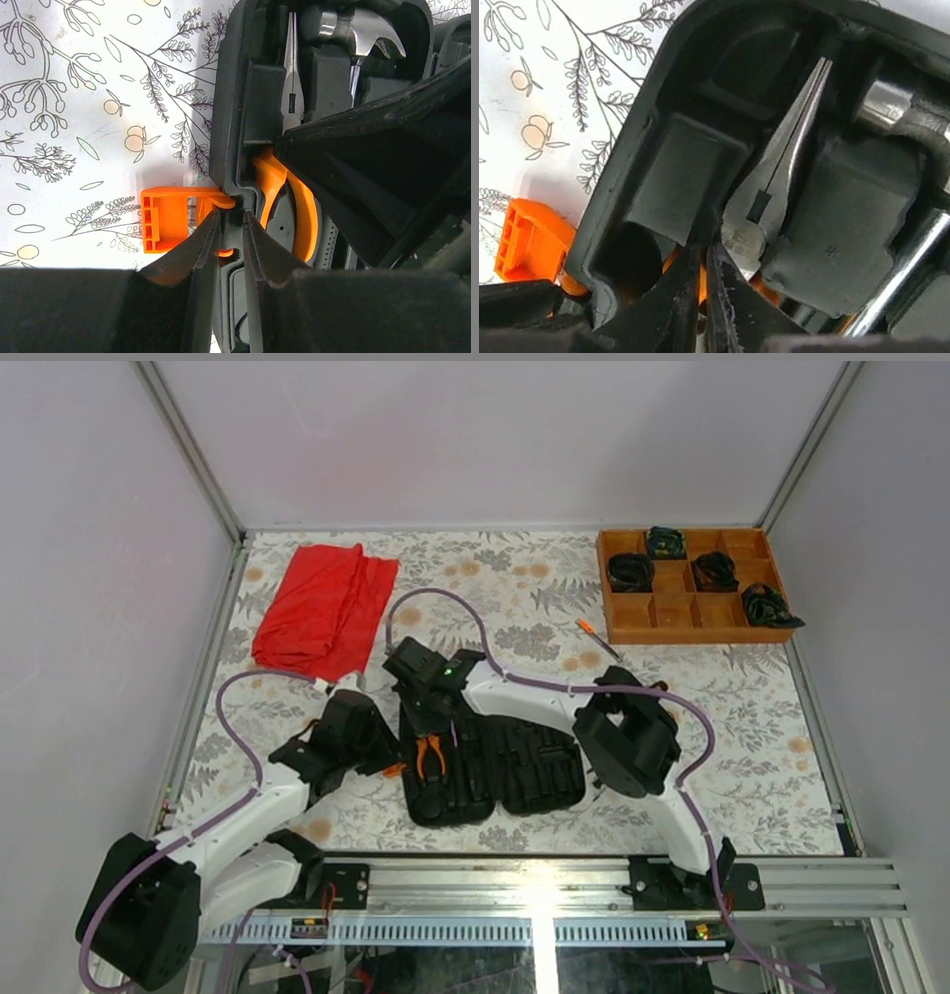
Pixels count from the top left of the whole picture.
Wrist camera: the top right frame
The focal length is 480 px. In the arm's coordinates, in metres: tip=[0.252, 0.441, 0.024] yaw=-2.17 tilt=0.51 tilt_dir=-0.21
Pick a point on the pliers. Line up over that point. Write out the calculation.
Pliers: pixel (780, 183)
Spot straight below the gripper: (717, 220)
Offset right in the picture ≈ 0.022 m
Offset up in the picture ≈ 0.026 m
Picture right, in the arm's axes = (cos(yaw), sin(yaw)) = (cos(-2.17), sin(-2.17)) = (-0.564, -0.826)
Picture up, in the arm's axes = (-sin(yaw), cos(yaw)) = (0.826, -0.564)
Move = offset right · picture right + offset up · picture up = 0.022 · (-0.564, -0.826) + 0.026 · (0.826, -0.564) = (0.009, -0.033) m
New position = tip + move = (0.252, 0.441) + (0.009, -0.033) = (0.261, 0.408) m
Distance to move = √(0.009² + (-0.033)²) = 0.034 m
Lined up to begin with (within 0.02 m)? 0.034 ≥ 0.02, so no
